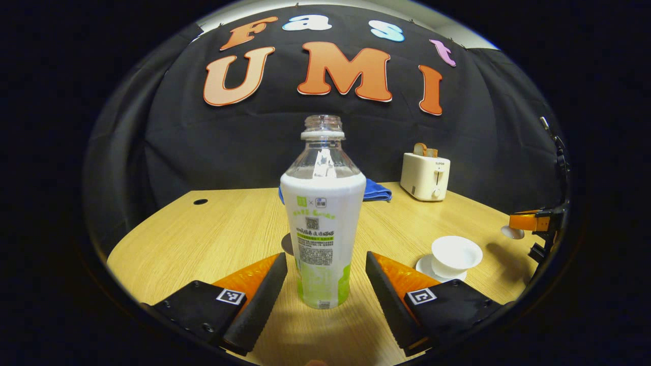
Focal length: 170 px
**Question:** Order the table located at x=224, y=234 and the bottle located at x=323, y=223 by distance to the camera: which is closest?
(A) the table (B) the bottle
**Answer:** (B)

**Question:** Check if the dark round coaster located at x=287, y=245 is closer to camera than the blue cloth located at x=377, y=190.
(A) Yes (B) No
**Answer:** (A)

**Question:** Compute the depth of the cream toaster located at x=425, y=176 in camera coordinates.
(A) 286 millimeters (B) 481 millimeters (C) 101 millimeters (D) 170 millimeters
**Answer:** (B)

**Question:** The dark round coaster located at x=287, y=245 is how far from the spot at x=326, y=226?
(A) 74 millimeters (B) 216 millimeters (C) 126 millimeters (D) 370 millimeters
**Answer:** (B)

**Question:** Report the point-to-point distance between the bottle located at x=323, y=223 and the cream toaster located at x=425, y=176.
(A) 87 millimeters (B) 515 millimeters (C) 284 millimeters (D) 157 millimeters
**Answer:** (B)

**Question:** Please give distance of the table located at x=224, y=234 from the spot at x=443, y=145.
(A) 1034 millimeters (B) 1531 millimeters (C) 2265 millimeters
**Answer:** (A)

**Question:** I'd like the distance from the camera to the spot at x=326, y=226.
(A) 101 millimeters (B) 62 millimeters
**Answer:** (A)

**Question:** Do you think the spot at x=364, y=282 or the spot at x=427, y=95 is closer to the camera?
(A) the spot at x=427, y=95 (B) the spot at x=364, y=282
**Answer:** (B)

